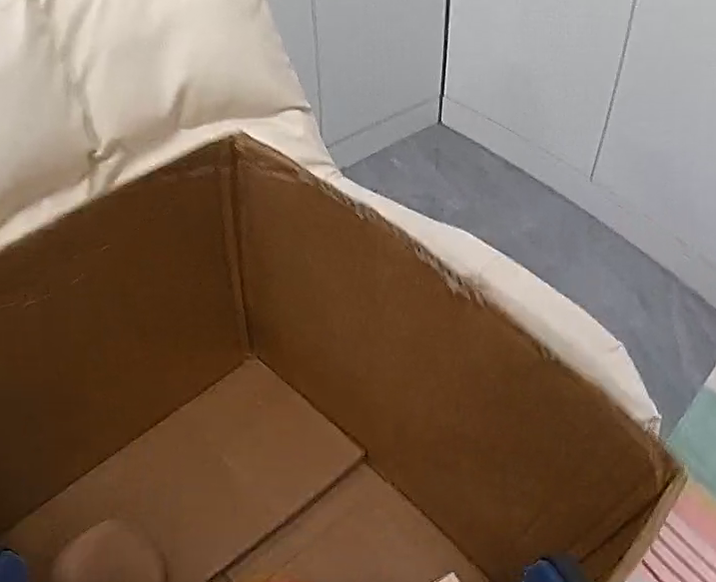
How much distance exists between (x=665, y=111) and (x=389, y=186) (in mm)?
613

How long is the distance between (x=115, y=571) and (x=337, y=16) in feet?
3.427

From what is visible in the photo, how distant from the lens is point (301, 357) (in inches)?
17.12

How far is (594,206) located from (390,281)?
3.626 ft

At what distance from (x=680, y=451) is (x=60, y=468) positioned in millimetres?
460

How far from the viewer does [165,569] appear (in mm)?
370

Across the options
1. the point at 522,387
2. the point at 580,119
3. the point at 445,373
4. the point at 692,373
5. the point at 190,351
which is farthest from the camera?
the point at 580,119

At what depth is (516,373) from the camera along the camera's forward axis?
0.271 meters

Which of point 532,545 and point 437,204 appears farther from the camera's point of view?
point 437,204

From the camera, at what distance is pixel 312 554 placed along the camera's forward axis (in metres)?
0.389

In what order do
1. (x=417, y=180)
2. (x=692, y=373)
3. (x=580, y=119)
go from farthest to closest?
(x=417, y=180)
(x=580, y=119)
(x=692, y=373)

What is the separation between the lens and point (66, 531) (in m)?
0.384

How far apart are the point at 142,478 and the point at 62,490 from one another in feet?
0.212

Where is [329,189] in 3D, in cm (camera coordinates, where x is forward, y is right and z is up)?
(31.5, -1.4, 5.3)

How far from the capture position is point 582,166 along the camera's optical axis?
1.248 meters

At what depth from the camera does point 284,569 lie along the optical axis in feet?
1.249

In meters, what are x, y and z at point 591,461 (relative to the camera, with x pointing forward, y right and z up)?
(0.255, 0.107, -0.072)

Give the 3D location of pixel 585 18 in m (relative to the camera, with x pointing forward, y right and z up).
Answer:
(1.044, 0.445, 0.530)

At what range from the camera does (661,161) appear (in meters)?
1.079

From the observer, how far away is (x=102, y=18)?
1.365 feet

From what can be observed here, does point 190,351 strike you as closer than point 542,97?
Yes

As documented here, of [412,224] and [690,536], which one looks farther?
[412,224]

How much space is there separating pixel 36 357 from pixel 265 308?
16.6 centimetres
